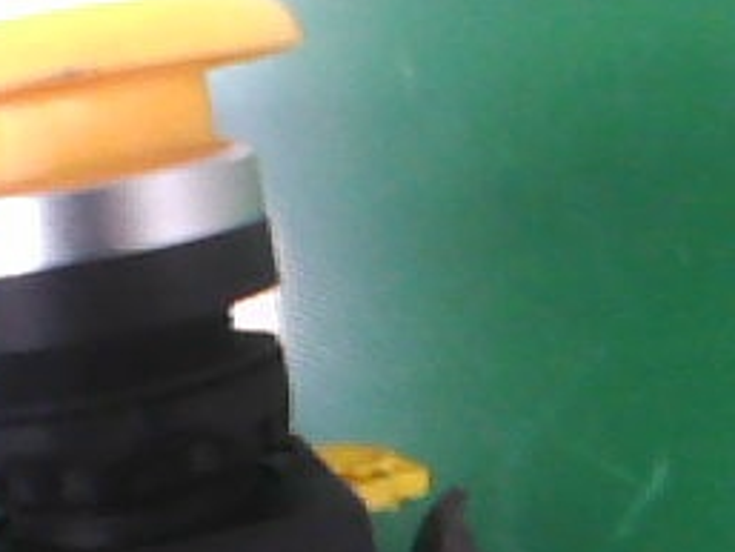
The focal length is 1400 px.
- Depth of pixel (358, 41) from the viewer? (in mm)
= 185
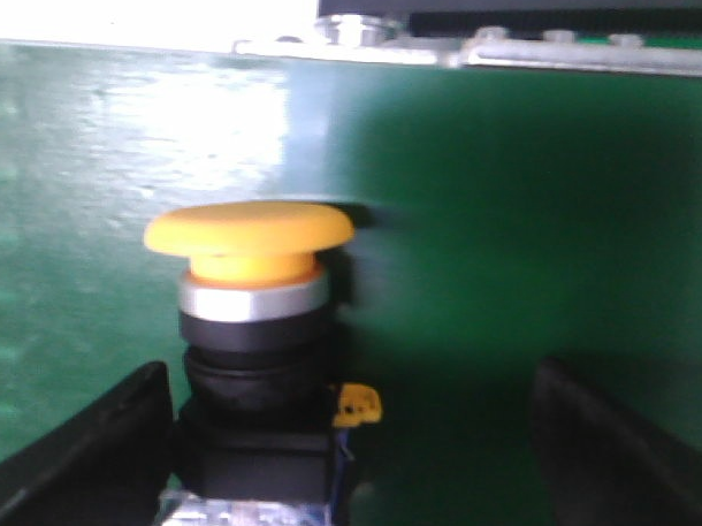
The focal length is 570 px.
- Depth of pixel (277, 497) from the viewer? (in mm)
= 106
